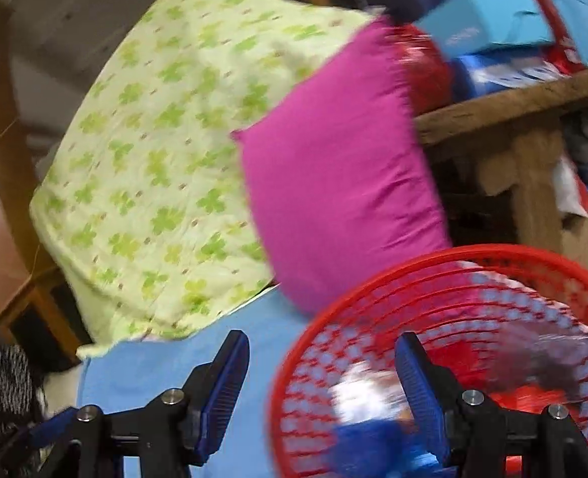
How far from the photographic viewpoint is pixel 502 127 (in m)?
0.383

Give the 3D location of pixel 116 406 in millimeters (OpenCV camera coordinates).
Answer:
(-438, 392, 575)

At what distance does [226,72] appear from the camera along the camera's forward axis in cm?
75.3

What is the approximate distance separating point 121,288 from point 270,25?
937 millimetres

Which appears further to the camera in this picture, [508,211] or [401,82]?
[508,211]

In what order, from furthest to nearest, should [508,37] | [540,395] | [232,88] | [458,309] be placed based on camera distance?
[232,88]
[508,37]
[458,309]
[540,395]

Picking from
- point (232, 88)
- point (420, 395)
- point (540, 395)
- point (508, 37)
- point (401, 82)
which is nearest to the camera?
point (420, 395)

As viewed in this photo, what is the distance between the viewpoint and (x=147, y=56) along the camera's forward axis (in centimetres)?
100.2

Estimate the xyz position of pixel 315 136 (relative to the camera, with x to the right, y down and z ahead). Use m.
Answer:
(0.024, -0.122, 0.355)

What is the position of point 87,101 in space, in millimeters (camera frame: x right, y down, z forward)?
(-888, -591, 1005)

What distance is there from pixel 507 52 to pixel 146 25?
1.322 metres

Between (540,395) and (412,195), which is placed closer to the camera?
(540,395)

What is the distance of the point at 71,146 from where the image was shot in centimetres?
101.6

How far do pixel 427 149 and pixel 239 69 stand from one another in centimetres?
58.3

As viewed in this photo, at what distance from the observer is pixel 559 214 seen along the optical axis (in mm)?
428

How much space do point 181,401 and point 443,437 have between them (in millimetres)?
72

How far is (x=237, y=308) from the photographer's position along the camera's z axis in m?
0.872

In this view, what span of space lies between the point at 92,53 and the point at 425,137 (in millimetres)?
3548

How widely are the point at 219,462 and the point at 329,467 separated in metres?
0.235

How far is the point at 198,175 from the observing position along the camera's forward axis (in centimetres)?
106.0

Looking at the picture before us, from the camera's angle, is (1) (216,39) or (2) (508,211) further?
(1) (216,39)

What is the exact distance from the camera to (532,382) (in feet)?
0.461

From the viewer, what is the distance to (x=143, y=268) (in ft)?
3.303
